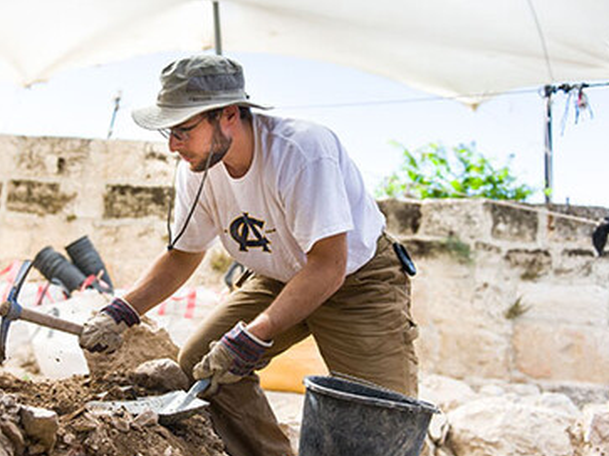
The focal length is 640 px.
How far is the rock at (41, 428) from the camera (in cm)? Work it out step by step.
Edge pixels: (42, 408), (42, 449)
Physical size ≈ 10.5 cm
Apparent size = 449 - 408 = 41 px
Distance = focal length * physical size / apparent size = 640 * 10.5 / 41 = 163.9 cm
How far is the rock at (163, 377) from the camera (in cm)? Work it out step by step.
Edge pixels: (131, 379), (184, 373)
Physical size ≈ 20.3 cm
Apparent size = sqrt((184 - 131)^2 + (379 - 373)^2) = 53 px
Distance = focal length * physical size / apparent size = 640 * 20.3 / 53 = 245.1 cm
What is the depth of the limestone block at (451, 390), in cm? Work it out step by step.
Edge pixels: (419, 382), (475, 398)
Physical size ≈ 38.1 cm
Apparent size = sqrt((475 - 419)^2 + (398 - 382)^2) = 58 px
Distance = focal length * physical size / apparent size = 640 * 38.1 / 58 = 420.4 cm
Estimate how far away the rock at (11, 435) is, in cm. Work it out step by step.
Edge pixels: (2, 421), (23, 452)
Physical size ≈ 9.1 cm
Apparent size = sqrt((23 - 2)^2 + (452 - 421)^2) = 37 px
Distance = focal length * physical size / apparent size = 640 * 9.1 / 37 = 157.4 cm
